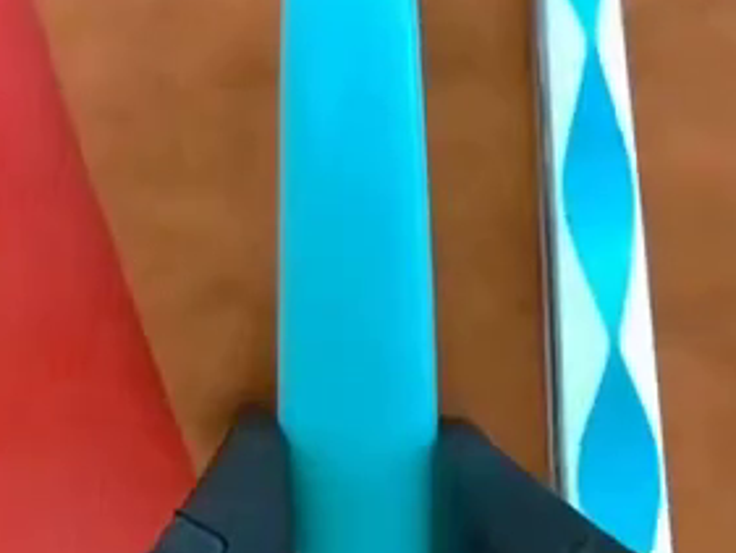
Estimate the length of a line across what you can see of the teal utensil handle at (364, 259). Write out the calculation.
True span ≈ 1.7 cm
Endpoints: (281, 259), (428, 259)
Apparent span = 428 - 281 = 147 px
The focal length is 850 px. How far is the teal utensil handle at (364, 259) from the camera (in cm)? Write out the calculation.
Depth = focal length * true span / apparent span = 850 * 1.7 / 147 = 9.8 cm
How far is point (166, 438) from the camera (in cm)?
11.1
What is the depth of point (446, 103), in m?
0.102
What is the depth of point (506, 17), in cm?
10.0
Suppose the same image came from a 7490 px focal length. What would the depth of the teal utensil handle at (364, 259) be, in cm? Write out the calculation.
Depth = focal length * true span / apparent span = 7490 * 1.7 / 147 = 86.6 cm
